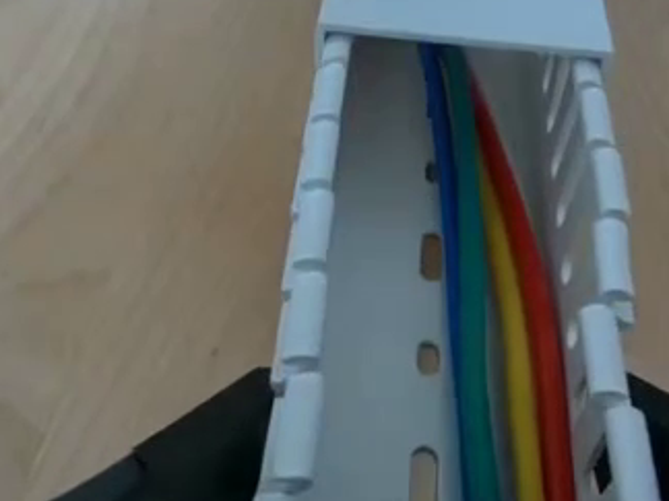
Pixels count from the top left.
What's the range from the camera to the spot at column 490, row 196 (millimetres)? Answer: 137 millimetres.
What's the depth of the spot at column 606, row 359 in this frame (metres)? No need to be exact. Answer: 0.09 metres.
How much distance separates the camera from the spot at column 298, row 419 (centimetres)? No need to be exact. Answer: 8 centimetres.
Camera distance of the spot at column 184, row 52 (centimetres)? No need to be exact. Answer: 19 centimetres.
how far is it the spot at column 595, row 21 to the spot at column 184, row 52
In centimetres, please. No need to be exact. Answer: 11 centimetres.
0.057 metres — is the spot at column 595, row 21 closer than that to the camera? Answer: No.
